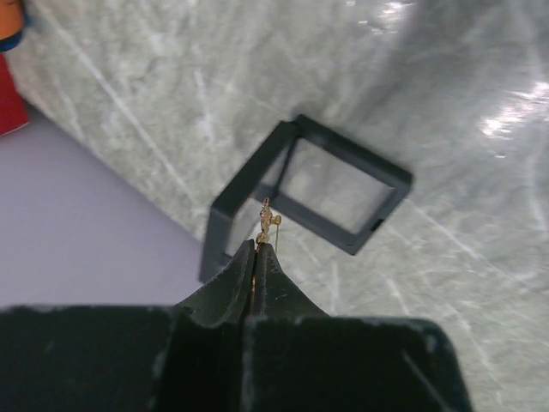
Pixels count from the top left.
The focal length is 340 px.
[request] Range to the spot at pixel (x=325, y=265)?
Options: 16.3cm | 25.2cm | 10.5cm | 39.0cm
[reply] 25.2cm
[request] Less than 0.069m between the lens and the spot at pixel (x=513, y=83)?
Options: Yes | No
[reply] No
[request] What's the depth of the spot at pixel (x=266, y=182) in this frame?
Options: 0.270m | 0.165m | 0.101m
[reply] 0.165m
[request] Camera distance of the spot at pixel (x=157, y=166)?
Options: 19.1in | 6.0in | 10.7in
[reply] 10.7in
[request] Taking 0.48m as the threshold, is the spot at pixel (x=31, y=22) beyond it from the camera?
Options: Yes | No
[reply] No
